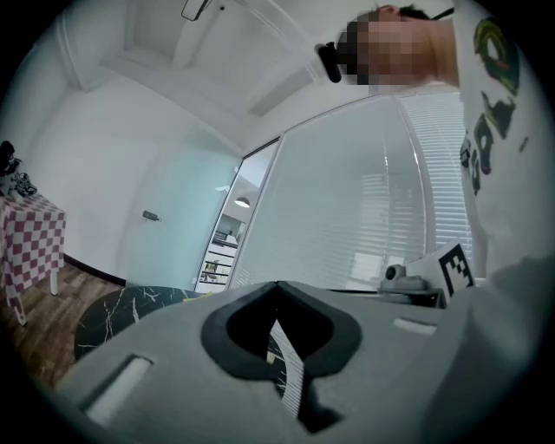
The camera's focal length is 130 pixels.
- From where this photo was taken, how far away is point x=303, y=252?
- 0.67 m.
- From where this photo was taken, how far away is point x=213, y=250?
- 2.07 m.
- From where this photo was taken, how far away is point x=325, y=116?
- 0.98 m.
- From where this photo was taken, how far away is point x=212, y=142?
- 1.65 m.
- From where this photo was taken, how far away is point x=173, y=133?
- 1.27 m.
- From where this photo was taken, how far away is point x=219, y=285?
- 2.07 m.
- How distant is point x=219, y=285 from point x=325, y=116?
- 2.81 m.
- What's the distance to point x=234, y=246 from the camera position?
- 2.32 m.
